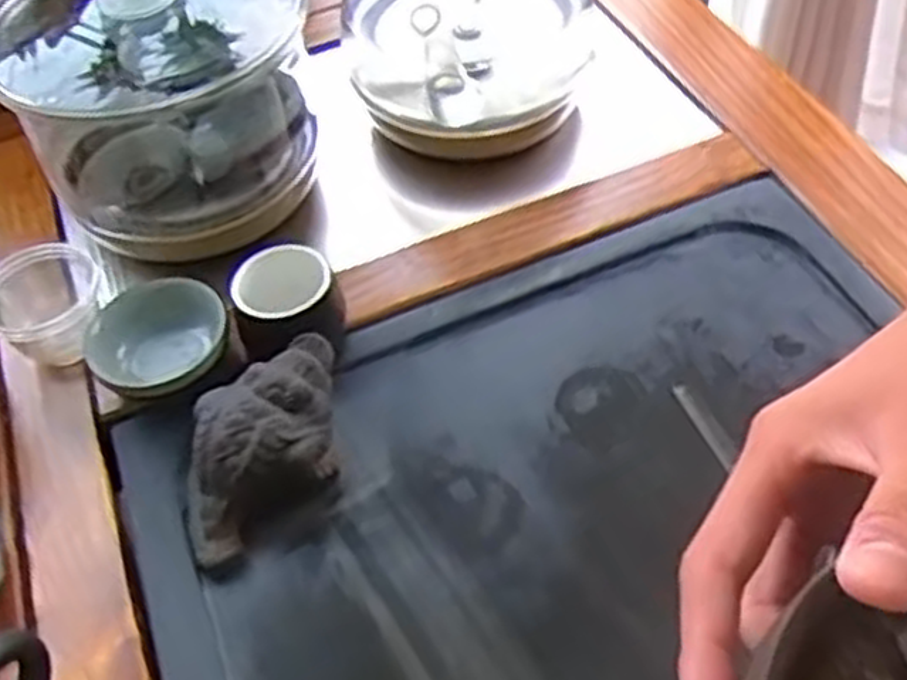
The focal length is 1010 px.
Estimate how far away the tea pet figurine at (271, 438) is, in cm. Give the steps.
Opposite edges: (319, 335), (206, 571)
True span ≈ 11.3 cm
Span in pixels = √((319 − 206)² + (571 − 335)²) = 262 px
Distance = focal length × true span / span in pixels = 1010 × 11.3 / 262 = 43.6 cm
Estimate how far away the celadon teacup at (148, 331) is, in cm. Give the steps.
Opposite edges: (83, 340), (229, 340)
True span ≈ 6.8 cm
Span in pixels = 229 − 83 = 146 px
Distance = focal length × true span / span in pixels = 1010 × 6.8 / 146 = 47.0 cm
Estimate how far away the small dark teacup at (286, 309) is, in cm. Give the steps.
Opposite edges: (229, 300), (343, 300)
True span ≈ 5.4 cm
Span in pixels = 343 − 229 = 114 px
Distance = focal length × true span / span in pixels = 1010 × 5.4 / 114 = 47.8 cm
